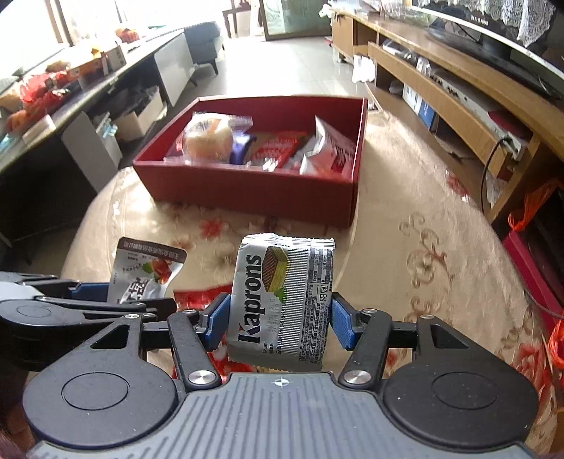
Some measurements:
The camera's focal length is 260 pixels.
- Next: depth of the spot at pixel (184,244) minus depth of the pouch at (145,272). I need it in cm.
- Around 10.4cm.
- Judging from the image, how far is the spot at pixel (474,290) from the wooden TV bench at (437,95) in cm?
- Around 44.0cm.
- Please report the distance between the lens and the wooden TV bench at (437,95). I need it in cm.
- Around 42.6cm.
